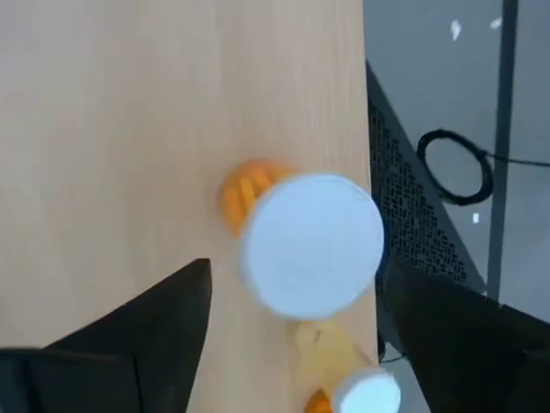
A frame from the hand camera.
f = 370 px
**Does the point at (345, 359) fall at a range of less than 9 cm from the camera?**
no

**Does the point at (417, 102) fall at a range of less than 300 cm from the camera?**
yes

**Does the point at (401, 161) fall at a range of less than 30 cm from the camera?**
no

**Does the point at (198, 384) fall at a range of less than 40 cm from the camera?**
yes

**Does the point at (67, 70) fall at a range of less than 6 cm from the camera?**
no

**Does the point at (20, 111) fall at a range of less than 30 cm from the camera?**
yes

